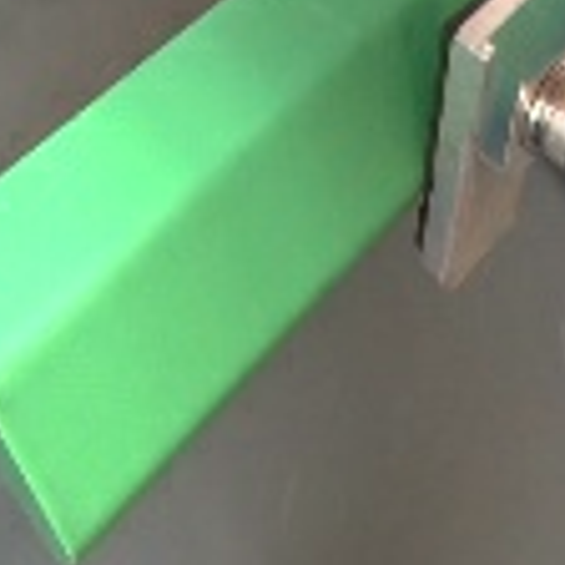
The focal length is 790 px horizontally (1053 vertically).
Quick one: how much further out is the spot at (350, 148) than the spot at (22, 375)?
A: 2.7 cm B: 1.3 cm
-> A
Distance of the spot at (269, 290) from the lens?
A: 25.5 cm B: 113.7 cm C: 53.8 cm D: 12.1 cm
-> D
Give an estimate of the distance between the spot at (355, 360) and the spot at (335, 189).
A: 21.3 cm B: 45.0 cm
-> A
